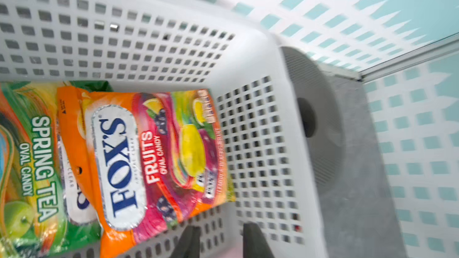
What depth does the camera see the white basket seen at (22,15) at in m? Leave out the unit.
0.13
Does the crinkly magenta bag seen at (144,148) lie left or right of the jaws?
left
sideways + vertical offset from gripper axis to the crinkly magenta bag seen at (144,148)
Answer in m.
0.07 left, then 0.02 down
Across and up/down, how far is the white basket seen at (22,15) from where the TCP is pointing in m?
0.13 left, then 0.08 up
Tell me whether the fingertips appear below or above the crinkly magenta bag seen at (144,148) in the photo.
below
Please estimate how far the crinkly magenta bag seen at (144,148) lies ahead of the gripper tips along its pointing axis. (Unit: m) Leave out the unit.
0.10
